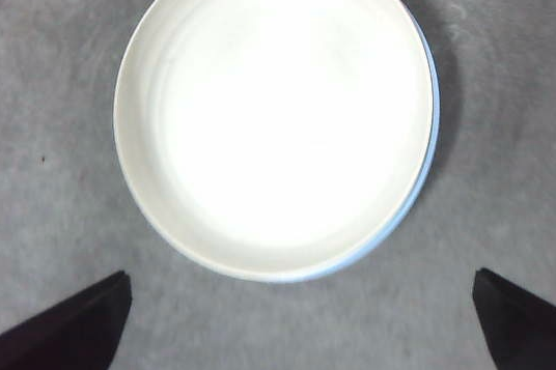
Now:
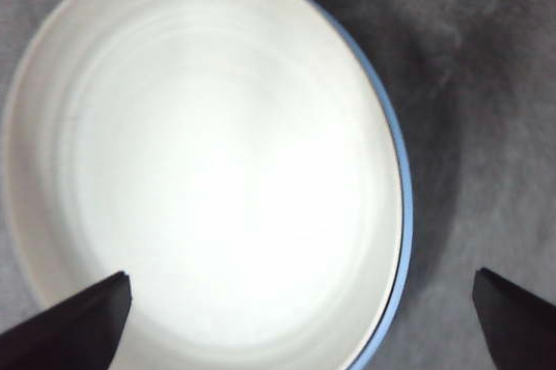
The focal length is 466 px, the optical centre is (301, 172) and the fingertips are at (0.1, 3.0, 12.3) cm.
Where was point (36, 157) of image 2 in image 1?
[138, 92]
